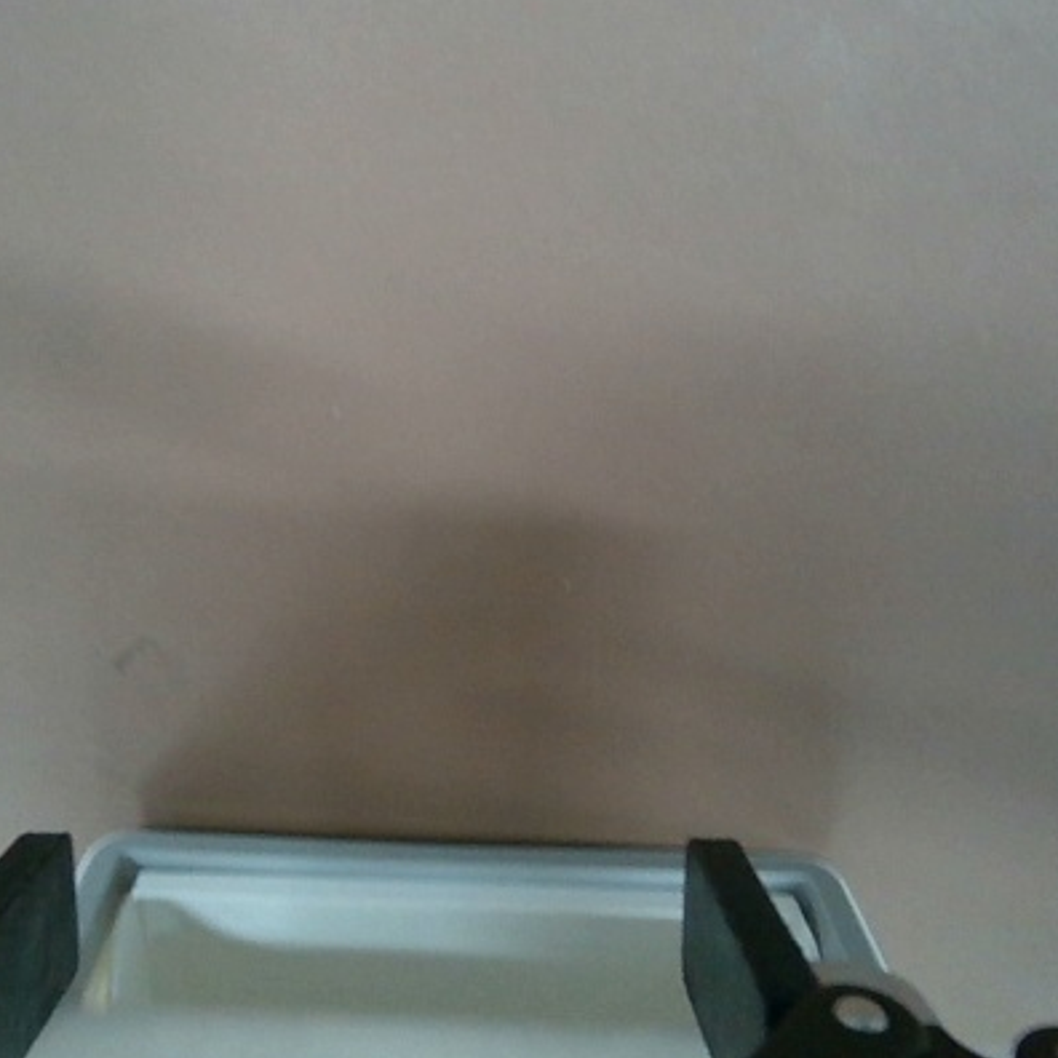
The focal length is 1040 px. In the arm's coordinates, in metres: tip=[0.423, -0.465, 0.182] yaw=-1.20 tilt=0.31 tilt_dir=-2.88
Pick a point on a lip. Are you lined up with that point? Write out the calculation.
Lip: pixel (463, 877)
Where the gripper would land: (429, 476)
Offset right in the picture ≈ 0.010 m
Offset up in the picture ≈ -0.155 m
Picture right, in the arm's axes = (cos(yaw), sin(yaw)) = (cos(-1.20), sin(-1.20)) = (0.362, -0.932)
Picture up, in the arm's axes = (-sin(yaw), cos(yaw)) = (0.932, 0.362)
Move = offset right · picture right + offset up · picture up = 0.010 · (0.362, -0.932) + (-0.155) · (0.932, 0.362) = (-0.141, -0.065) m
Goal = tip + move = (0.423, -0.465) + (-0.141, -0.065) = (0.282, -0.530) m
Length of the move = √((-0.141)² + (-0.065)²) = 0.155 m
Lined up (within 0.02 m)? 0.155 ≥ 0.02, so no
